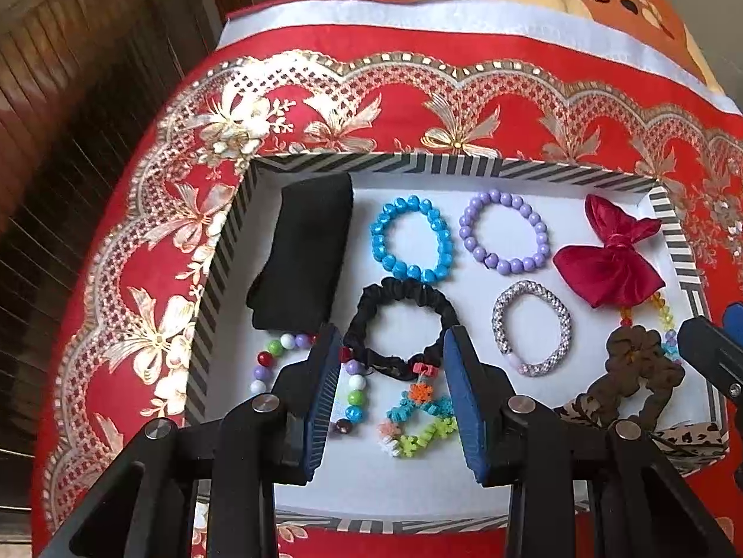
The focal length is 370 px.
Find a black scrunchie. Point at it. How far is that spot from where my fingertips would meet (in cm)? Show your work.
Where the fingertips would meet: pixel (389, 346), depth ≈ 13.1 cm
Black scrunchie: pixel (393, 288), depth ≈ 21.9 cm
Forward = object depth − fingertip depth = 21.9 − 13.1 = 8.8 cm
Right of the fingertips ≈ 0.2 cm
Down from the fingertips ≈ -1.2 cm
Total distance = √(forward² + right² + down²) = √(8.8² + 0.2² + (-1.2)²) = 8.9 cm
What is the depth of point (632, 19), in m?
0.318
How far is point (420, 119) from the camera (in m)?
0.301
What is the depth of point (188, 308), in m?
0.224
